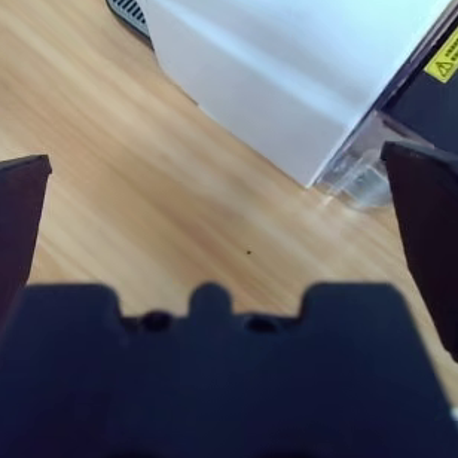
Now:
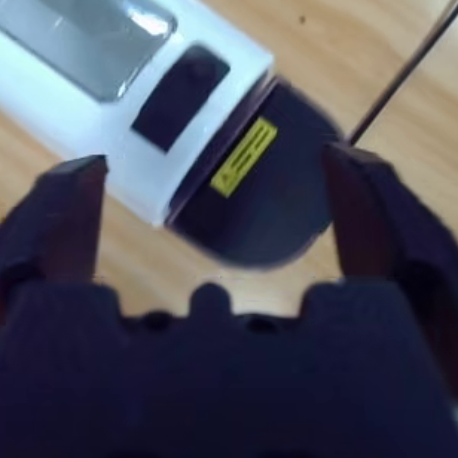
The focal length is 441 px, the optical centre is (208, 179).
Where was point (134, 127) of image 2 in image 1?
out of view
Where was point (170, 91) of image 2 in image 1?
out of view
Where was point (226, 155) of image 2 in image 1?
[444, 38]
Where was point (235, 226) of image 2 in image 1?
[455, 111]
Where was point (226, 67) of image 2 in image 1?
out of view
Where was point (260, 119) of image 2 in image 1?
out of view
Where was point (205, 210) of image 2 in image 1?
[422, 94]
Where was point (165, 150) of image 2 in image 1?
out of view
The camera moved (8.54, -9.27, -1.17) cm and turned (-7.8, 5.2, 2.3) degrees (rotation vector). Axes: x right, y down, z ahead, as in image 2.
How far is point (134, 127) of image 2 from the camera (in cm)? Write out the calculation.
In image 1: out of view, so can't triangulate
Estimated depth ≈ 18.5 cm
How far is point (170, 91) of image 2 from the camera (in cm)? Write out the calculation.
In image 1: out of view, so can't triangulate
Estimated depth ≈ 18.3 cm
